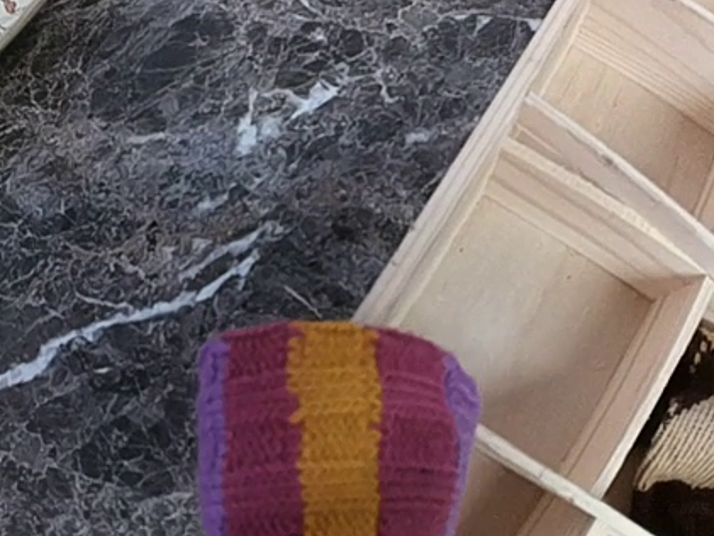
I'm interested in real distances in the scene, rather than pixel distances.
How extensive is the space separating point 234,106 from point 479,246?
0.350 feet

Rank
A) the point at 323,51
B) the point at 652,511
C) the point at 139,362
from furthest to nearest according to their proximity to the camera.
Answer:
the point at 323,51 → the point at 139,362 → the point at 652,511

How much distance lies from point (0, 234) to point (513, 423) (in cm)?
21.4

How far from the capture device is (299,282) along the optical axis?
0.199 m

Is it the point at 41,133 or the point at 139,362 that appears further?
the point at 41,133

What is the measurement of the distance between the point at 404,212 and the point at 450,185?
0.185 feet

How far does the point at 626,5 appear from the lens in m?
0.175

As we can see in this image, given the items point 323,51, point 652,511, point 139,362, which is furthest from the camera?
point 323,51

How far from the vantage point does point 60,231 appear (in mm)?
212

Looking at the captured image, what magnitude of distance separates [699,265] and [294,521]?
0.458 ft

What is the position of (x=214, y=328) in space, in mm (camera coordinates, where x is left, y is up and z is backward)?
(50, -21, -198)

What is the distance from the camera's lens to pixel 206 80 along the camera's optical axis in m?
0.221

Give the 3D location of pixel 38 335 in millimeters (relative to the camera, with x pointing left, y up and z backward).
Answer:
(124, -25, -203)

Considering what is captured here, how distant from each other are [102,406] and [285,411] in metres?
0.151

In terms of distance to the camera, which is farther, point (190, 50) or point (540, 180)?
point (190, 50)

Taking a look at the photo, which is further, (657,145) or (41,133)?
(41,133)

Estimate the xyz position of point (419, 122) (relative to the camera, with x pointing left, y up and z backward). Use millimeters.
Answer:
(-23, 53, -210)

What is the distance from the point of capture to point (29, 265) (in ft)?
0.688

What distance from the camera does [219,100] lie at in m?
0.219

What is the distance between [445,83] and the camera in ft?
0.698

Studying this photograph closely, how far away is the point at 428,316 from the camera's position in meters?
0.190

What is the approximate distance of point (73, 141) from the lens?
0.221 metres

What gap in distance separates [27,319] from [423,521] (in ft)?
0.627
